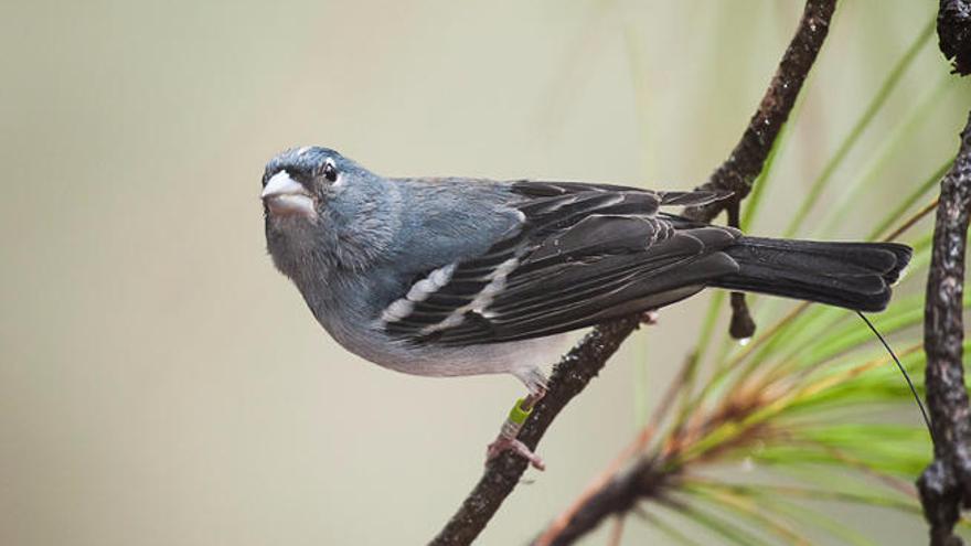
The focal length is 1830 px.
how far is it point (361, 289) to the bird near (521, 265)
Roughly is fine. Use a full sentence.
The distance of point (361, 289) from the bird near (521, 265) is about 37 millimeters.

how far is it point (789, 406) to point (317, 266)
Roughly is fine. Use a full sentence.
The distance of point (789, 406) from point (317, 266) is about 109 millimeters.

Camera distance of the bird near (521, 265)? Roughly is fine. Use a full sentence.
Along the camera's viewing axis, the bird near (521, 265) is 406 millimeters out.

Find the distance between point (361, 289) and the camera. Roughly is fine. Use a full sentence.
Point (361, 289) appears at a camera distance of 412 millimeters.

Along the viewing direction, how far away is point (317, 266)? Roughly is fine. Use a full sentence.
Point (317, 266) lies at roughly 407 millimeters from the camera.

